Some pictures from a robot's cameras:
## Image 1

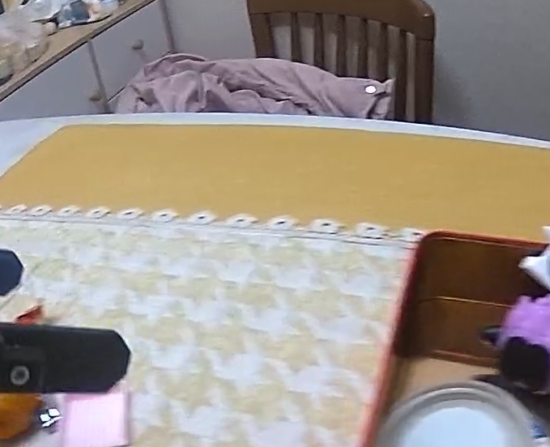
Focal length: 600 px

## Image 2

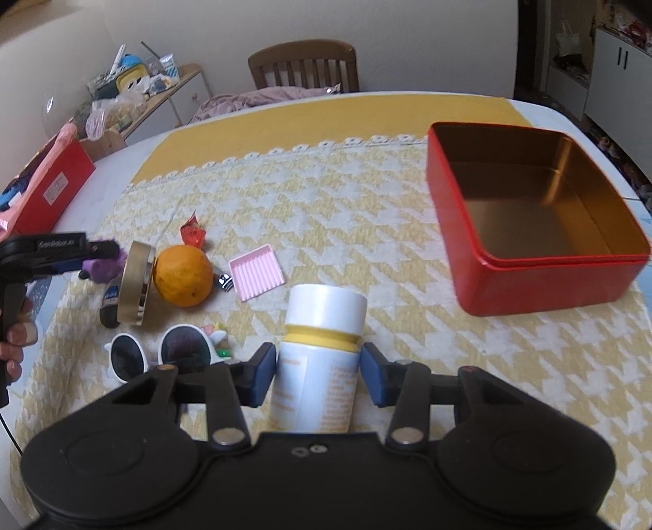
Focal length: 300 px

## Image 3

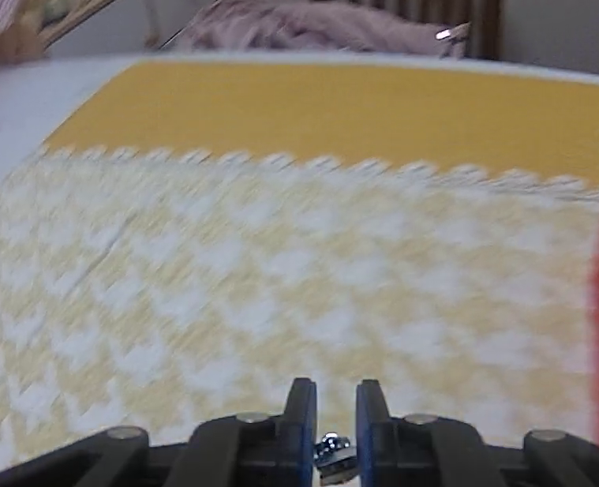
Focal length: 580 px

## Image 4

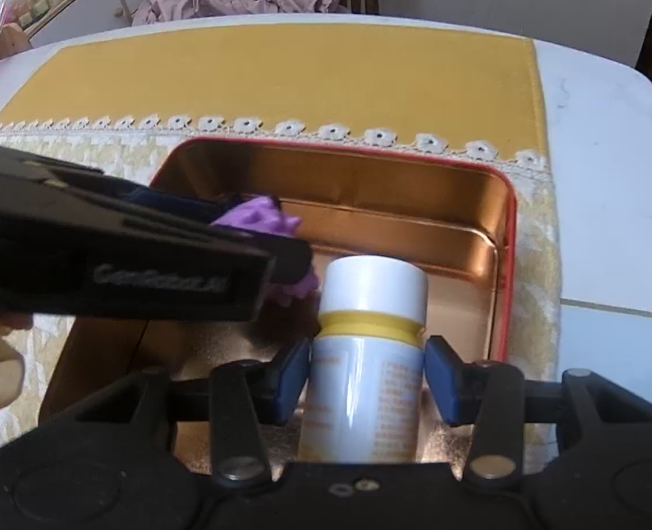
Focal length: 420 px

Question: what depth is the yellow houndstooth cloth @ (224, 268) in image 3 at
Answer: Looks like 360 mm.

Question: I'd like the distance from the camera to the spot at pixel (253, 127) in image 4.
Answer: About 318 mm.

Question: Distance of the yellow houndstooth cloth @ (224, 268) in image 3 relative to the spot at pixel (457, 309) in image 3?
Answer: Straight line: 142 mm.

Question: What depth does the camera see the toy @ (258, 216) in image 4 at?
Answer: I'd estimate 181 mm.

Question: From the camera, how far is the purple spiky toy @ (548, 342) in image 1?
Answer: The camera is 280 mm from the purple spiky toy @ (548, 342) in image 1.

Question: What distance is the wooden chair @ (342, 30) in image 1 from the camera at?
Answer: I'd say 1198 mm.

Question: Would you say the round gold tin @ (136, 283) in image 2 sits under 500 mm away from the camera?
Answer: Yes

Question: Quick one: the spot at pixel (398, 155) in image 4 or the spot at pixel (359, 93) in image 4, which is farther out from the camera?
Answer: It's the spot at pixel (359, 93) in image 4.

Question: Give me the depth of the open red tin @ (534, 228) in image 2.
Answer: I'd estimate 240 mm.

